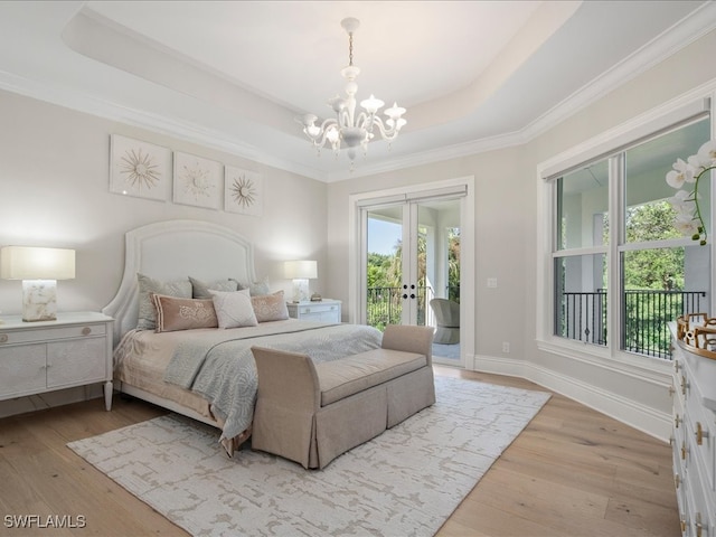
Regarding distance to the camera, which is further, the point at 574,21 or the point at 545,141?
the point at 545,141

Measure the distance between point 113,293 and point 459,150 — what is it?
13.1 ft

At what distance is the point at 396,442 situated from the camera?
2.63 metres

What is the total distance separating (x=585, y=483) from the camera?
83.6 inches

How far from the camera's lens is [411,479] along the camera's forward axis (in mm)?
2156

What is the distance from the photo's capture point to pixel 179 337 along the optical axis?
304 centimetres

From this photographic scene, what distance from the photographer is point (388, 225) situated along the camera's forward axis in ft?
18.1

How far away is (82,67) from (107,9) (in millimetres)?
548

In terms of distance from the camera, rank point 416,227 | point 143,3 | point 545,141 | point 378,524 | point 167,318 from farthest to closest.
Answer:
1. point 416,227
2. point 545,141
3. point 167,318
4. point 143,3
5. point 378,524

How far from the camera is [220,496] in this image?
1.98 m

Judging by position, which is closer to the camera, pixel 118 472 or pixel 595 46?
pixel 118 472

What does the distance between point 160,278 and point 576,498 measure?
12.4 feet

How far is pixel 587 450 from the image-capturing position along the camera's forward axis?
2529 millimetres

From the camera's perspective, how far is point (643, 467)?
2299 millimetres

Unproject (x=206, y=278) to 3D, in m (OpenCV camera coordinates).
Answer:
(-1.65, 0.10, 4.33)

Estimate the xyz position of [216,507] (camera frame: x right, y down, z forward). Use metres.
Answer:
(-0.67, 1.13, 1.89)

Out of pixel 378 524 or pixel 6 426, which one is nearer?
pixel 378 524

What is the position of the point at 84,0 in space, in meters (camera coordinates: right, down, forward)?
(-1.61, -1.57, 2.34)

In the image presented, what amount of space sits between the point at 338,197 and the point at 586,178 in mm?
3345

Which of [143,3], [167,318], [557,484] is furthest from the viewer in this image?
[167,318]

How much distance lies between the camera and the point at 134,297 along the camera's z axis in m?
3.73

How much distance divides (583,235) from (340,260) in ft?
10.6

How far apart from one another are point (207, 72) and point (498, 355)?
4.11 meters
